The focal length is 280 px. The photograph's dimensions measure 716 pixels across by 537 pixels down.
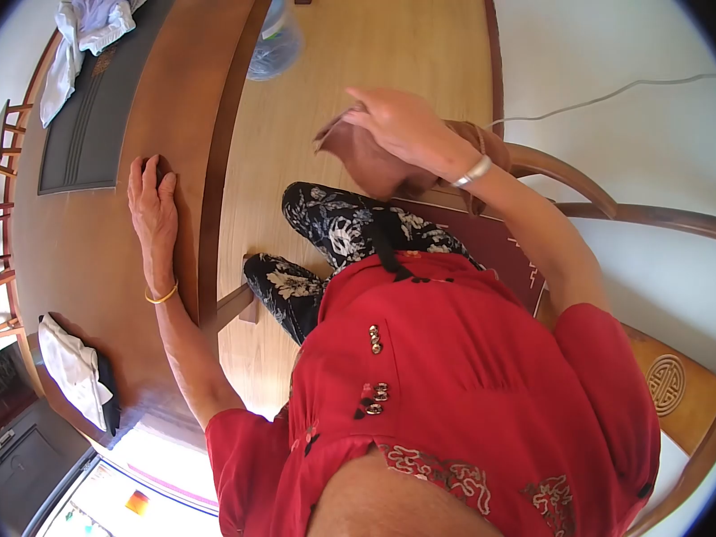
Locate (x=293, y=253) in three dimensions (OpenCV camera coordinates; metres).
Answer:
(-0.243, -0.058, 1.027)

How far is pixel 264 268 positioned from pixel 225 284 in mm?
545

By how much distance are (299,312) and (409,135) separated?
0.41m

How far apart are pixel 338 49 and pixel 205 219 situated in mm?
959

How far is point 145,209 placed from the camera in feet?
0.87

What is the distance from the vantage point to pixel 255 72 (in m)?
0.80

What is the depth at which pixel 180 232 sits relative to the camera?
309mm

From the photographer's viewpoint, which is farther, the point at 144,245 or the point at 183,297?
the point at 183,297

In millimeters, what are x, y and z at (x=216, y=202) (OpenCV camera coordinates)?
(-203, -96, 355)

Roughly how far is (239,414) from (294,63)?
45.44 inches

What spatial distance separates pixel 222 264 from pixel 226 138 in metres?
0.79

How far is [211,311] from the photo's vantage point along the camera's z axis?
1.246 feet

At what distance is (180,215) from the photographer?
12.13 inches

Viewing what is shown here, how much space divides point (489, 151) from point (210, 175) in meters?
0.36

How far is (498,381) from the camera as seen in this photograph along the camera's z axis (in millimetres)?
157

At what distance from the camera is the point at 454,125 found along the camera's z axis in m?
0.30

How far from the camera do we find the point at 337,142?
391 mm

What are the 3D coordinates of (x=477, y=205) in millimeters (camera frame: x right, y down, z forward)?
(155, -82, 331)

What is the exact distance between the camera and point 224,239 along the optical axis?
3.242 feet
